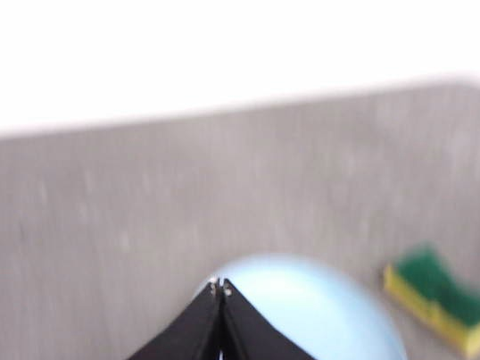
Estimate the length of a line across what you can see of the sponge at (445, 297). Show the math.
Real size ~ 5.5 cm
Edge pixels: (424, 323), (459, 282)
Size in the image = sqrt((459 - 424)**2 + (323 - 282)**2) = 54 px
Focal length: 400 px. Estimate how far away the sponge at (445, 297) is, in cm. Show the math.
Depth = focal length * real size / size in the image = 400 * 5.5 / 54 = 40.7 cm
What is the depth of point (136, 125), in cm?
71.9
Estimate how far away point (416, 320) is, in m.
0.418
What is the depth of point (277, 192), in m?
0.587
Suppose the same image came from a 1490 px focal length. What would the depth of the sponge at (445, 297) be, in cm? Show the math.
Depth = focal length * real size / size in the image = 1490 * 5.5 / 54 = 151.8 cm
